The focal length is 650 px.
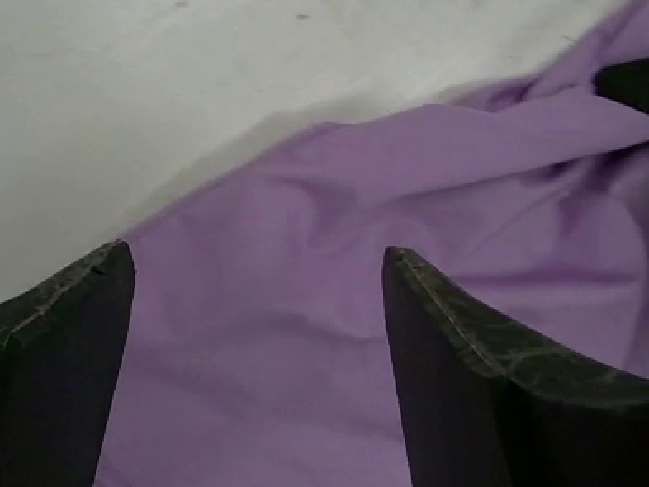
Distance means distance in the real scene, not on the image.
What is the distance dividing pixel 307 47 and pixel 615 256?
16.1cm

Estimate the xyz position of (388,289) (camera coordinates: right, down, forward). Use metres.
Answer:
(0.014, 0.010, 0.148)

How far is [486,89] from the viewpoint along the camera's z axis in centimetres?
28.4

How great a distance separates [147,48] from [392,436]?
18.6 cm

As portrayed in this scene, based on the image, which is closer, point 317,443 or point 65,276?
point 65,276

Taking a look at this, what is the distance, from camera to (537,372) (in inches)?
3.16

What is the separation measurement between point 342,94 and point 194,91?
0.201 ft

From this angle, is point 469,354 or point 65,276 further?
point 65,276

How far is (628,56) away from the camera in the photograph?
0.293 m

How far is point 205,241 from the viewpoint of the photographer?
24.4 cm

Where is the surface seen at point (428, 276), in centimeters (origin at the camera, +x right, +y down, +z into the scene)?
(1.9, 0.6, 12.4)

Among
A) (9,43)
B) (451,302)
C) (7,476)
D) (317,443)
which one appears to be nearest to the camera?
(7,476)

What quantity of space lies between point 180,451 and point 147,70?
0.151 meters

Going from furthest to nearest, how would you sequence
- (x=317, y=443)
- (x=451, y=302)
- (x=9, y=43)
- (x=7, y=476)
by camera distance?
(x=317, y=443) > (x=9, y=43) > (x=451, y=302) > (x=7, y=476)

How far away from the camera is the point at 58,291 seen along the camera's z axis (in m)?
0.109

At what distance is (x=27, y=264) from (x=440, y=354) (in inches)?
7.65

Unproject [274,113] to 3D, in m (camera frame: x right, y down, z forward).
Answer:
(-0.020, -0.053, 0.260)

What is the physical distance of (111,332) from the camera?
0.134 m

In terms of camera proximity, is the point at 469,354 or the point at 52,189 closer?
the point at 469,354

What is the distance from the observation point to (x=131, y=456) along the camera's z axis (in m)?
0.257

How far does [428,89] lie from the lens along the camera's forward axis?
27.7 cm

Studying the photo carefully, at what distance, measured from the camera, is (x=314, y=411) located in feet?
0.886

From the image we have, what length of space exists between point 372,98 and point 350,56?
0.019 metres
